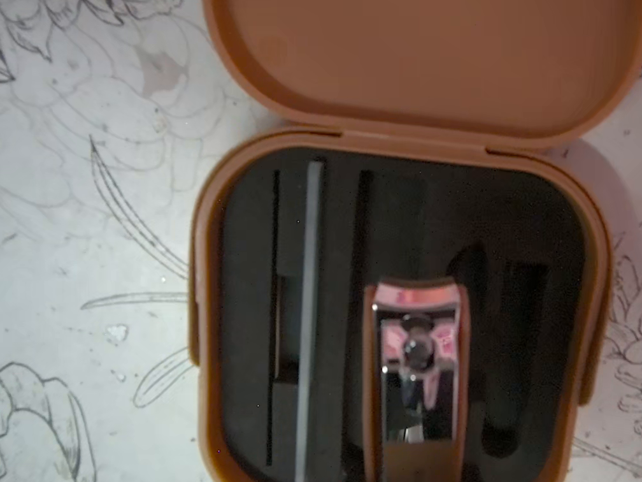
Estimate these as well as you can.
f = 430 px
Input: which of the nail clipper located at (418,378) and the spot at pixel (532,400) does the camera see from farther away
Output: The spot at pixel (532,400).
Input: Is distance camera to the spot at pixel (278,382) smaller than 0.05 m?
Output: No.
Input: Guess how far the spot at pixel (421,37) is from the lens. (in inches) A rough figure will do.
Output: 4 in.
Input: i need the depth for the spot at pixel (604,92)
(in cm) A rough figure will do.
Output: 10 cm.
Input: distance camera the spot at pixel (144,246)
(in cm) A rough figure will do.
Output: 14 cm.
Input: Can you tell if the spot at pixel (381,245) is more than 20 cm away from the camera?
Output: No.
